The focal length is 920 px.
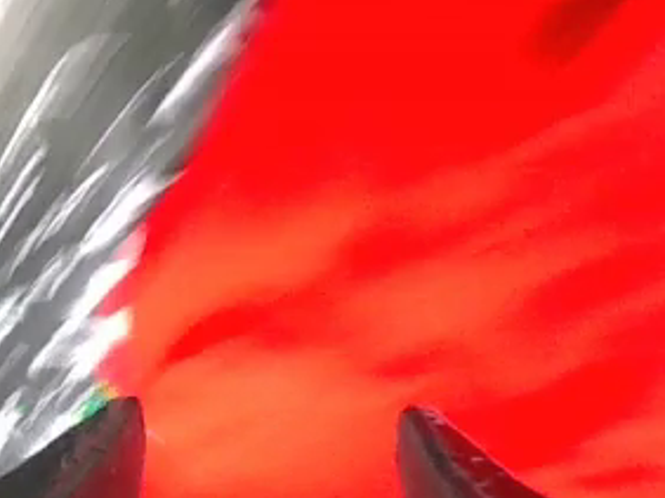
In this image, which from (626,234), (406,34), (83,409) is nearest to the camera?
(406,34)

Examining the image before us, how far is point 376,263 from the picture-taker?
195mm

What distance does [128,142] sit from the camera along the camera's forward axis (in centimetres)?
18.1

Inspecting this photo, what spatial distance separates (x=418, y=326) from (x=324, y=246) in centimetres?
2.9

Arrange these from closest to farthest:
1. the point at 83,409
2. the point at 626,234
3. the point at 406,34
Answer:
the point at 406,34 → the point at 626,234 → the point at 83,409

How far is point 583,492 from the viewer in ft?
0.757

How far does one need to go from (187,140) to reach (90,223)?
0.028 meters

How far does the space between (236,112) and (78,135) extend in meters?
0.032

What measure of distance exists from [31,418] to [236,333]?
0.186ft

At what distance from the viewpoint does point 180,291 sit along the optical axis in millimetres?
198

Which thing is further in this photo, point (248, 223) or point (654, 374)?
point (654, 374)

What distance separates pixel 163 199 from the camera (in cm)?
18.7

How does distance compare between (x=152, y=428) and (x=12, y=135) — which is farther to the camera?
(x=152, y=428)

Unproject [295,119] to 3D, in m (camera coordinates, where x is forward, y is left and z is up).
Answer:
(0.179, 0.007, 0.025)

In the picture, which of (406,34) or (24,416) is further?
(24,416)

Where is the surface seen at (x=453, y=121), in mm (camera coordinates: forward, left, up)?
(180, -23, 24)

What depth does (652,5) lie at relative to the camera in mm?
170

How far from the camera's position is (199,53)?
0.172 meters

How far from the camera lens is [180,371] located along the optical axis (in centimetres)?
20.8

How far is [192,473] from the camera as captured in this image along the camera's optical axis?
0.225 m

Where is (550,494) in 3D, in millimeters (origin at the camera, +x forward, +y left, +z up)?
(230, -55, -62)

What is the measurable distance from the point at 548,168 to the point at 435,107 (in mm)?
26

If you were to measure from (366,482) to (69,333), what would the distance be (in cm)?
8.2
